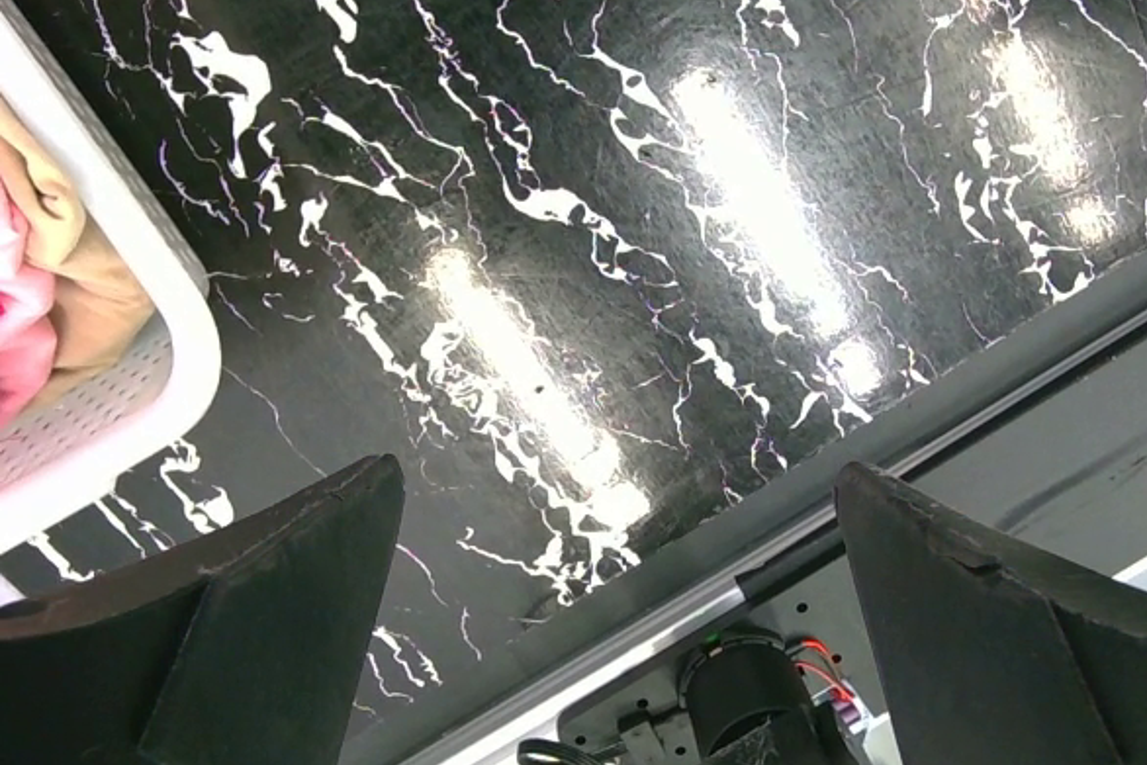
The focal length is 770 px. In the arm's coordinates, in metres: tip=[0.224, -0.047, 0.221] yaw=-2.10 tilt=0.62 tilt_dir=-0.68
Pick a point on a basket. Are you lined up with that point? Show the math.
Basket: at (67, 450)
Where the gripper would land if lowered straight down: (576, 305)
Offset right in the picture ≈ -0.174 m
Offset up in the picture ≈ -0.032 m
Picture right, in the arm's axes = (cos(yaw), sin(yaw)) = (cos(-2.10), sin(-2.10)) = (-0.505, -0.863)
Picture up, in the arm's axes = (-sin(yaw), cos(yaw)) = (0.863, -0.505)
Move = offset right × picture right + offset up × picture up = -0.174 × (-0.505, -0.863) + (-0.032) × (0.863, -0.505) = (0.060, 0.166) m
Target = tip + move = (0.224, -0.047) + (0.060, 0.166) = (0.284, 0.119) m
Distance to move = √(0.060² + 0.166²) = 0.177 m
Lined up (within 0.02 m)? 0.177 ≥ 0.02, so no
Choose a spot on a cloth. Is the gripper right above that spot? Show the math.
Cloth: at (102, 306)
Where the gripper would land if lowered straight down: (576, 305)
Offset right in the picture ≈ -0.176 m
Offset up in the picture ≈ 0.011 m
Picture right, in the arm's axes = (cos(yaw), sin(yaw)) = (cos(-2.10), sin(-2.10)) = (-0.505, -0.863)
Picture up, in the arm's axes = (-sin(yaw), cos(yaw)) = (0.863, -0.505)
Move = offset right × picture right + offset up × picture up = -0.176 × (-0.505, -0.863) + 0.011 × (0.863, -0.505) = (0.098, 0.146) m
Target = tip + move = (0.224, -0.047) + (0.098, 0.146) = (0.322, 0.099) m
Distance to move = √(0.098² + 0.146²) = 0.176 m
Lined up (within 0.02 m)? 0.176 ≥ 0.02, so no
